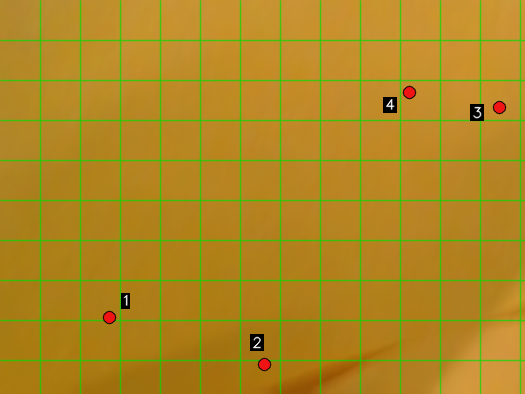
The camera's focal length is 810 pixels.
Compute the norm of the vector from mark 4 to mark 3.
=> 1.7 cm
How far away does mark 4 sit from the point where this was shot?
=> 8.4 cm
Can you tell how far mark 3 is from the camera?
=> 9.5 cm
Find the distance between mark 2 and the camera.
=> 8.1 cm
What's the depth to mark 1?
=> 6.7 cm
